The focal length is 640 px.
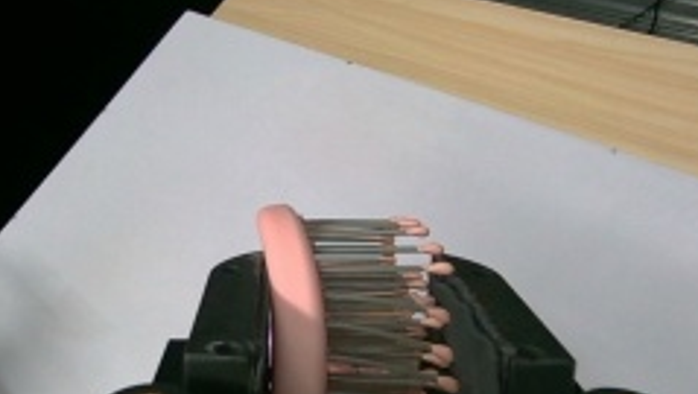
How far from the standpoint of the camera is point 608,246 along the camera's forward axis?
34.2cm

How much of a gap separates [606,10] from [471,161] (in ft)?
3.48

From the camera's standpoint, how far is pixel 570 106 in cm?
42.3

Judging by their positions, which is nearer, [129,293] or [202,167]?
[129,293]

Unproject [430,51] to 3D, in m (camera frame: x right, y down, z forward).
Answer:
(0.059, -0.107, 0.491)

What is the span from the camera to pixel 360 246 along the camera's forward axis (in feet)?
0.36

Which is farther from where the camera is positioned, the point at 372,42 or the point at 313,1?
the point at 313,1

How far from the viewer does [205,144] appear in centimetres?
49.2

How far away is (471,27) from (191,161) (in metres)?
0.23

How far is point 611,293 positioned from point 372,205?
0.15 m

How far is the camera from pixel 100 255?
0.47 meters

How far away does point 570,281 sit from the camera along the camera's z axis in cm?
33.9

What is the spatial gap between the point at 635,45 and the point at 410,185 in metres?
0.17

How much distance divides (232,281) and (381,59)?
0.43 meters

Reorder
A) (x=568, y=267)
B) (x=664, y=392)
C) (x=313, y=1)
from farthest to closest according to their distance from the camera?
(x=313, y=1)
(x=568, y=267)
(x=664, y=392)

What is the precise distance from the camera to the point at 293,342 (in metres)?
0.08

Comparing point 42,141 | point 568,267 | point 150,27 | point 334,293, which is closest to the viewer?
point 334,293

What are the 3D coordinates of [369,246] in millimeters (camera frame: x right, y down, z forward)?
(3, 9, 110)

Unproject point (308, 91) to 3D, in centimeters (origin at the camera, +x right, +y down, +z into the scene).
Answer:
(-3.2, -7.8, 48.2)

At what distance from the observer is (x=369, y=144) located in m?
0.43

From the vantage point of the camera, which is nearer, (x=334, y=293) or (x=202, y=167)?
(x=334, y=293)

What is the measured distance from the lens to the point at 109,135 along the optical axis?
54.3cm

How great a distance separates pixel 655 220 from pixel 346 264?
0.931 ft
